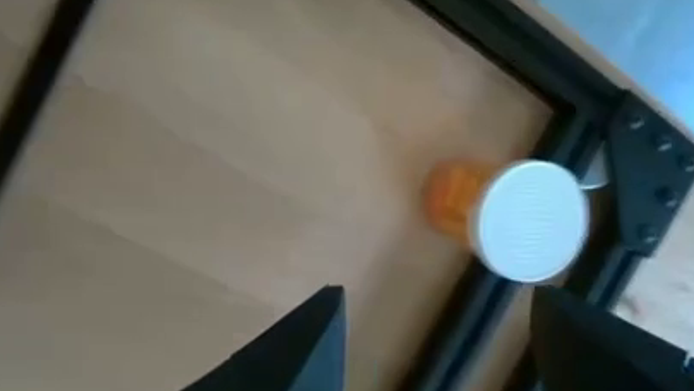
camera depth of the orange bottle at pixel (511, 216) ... 19.7 cm.
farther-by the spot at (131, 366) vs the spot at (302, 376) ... 15.9 cm.
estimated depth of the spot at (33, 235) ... 22.1 cm.
